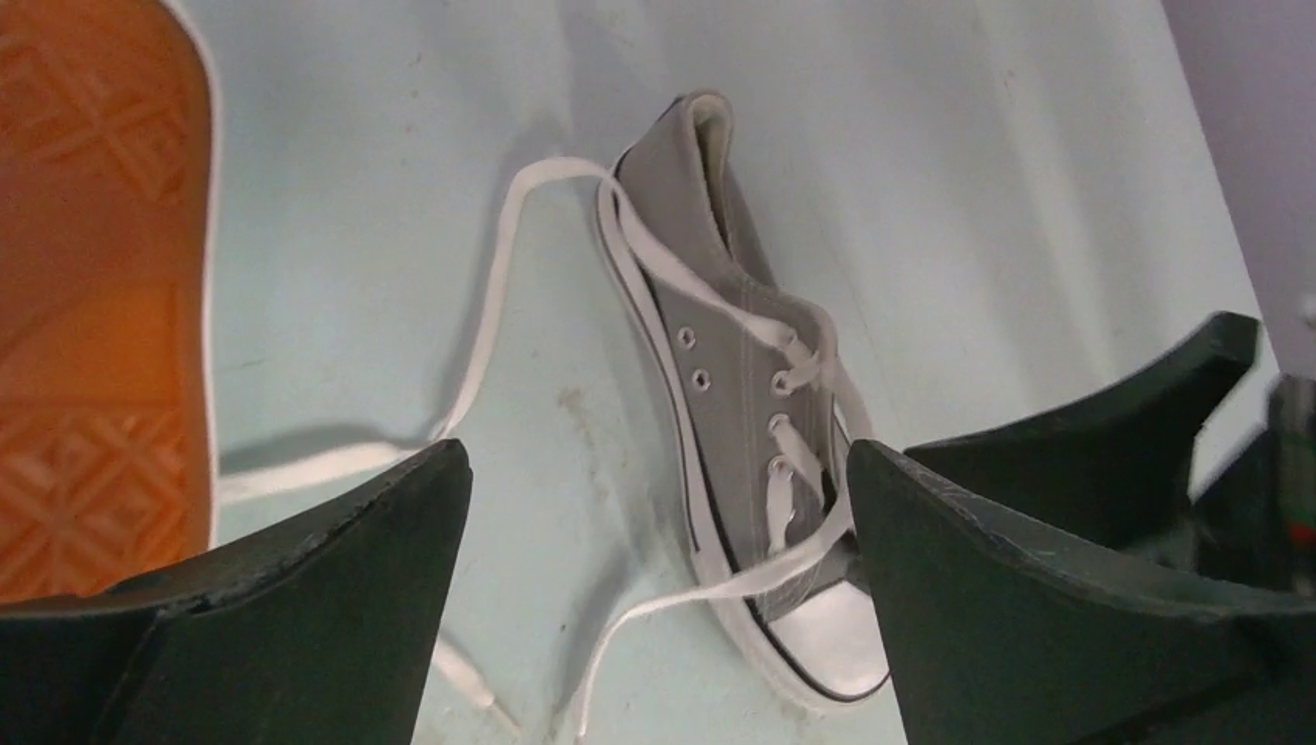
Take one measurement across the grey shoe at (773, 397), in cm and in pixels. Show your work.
Real size ≈ 6.9 cm
Opposite edges: (677, 424), (846, 378)
Apparent size = sqrt((846 - 677)^2 + (424 - 378)^2) = 175 px
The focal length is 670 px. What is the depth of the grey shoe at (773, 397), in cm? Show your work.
Depth = focal length * real size / apparent size = 670 * 6.9 / 175 = 26.4 cm
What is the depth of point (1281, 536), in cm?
15.2
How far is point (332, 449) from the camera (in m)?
0.23
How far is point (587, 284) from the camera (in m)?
0.29
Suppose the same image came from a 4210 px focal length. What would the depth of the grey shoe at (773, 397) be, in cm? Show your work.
Depth = focal length * real size / apparent size = 4210 * 6.9 / 175 = 166.0 cm
